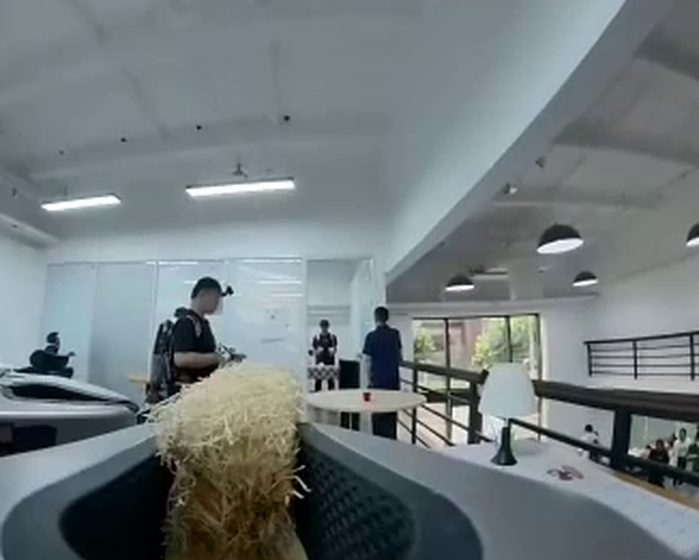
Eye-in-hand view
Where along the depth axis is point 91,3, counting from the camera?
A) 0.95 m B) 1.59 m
B
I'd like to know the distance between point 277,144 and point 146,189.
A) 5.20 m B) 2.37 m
B
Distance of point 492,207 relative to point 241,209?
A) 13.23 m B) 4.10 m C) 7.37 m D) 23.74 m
B
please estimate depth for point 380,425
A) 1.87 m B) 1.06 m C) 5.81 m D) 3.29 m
D
